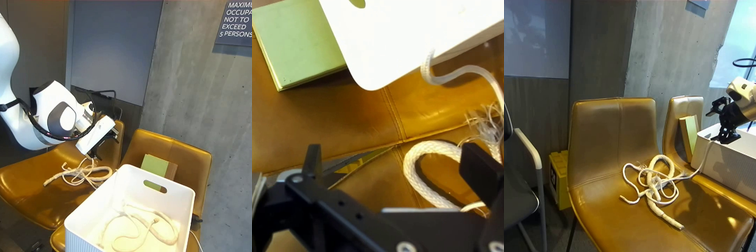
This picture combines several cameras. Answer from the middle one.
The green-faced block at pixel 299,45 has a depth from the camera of 309 millimeters.
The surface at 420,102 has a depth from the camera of 388 millimeters.
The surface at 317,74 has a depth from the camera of 312 millimeters.
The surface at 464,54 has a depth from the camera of 342 millimeters.
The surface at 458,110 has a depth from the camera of 364 millimeters.
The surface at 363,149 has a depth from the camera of 363 millimeters.
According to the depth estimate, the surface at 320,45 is 317 millimeters from the camera.
